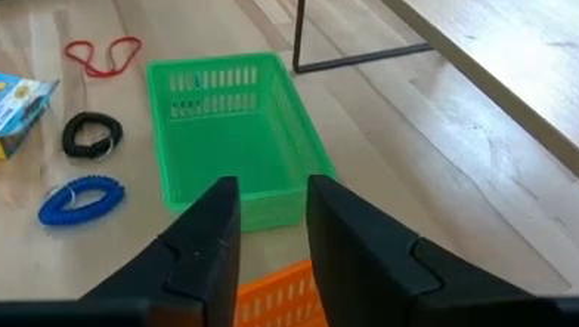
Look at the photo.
Measured from the camera, the farther of the point at 48,169 and the point at 179,14 is the point at 179,14.
The depth at the point at 312,324 is 12.0 inches.
From the lens, the point at 166,267 is about 2.6 inches away.
